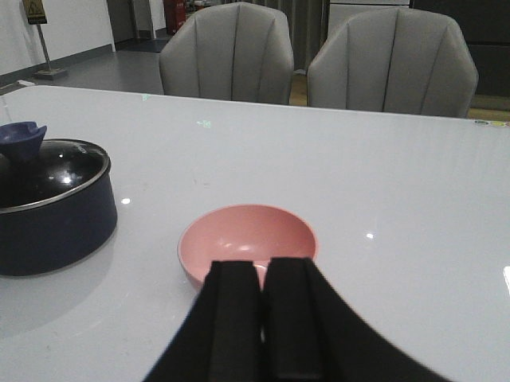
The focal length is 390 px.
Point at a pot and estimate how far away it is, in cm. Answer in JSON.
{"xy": [57, 203], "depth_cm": 39.9}
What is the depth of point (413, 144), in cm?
71.7
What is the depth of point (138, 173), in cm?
63.3
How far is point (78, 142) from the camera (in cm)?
51.8
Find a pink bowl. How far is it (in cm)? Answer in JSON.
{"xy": [253, 232], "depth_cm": 43.6}
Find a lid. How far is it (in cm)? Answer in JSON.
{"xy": [66, 166], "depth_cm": 45.3}
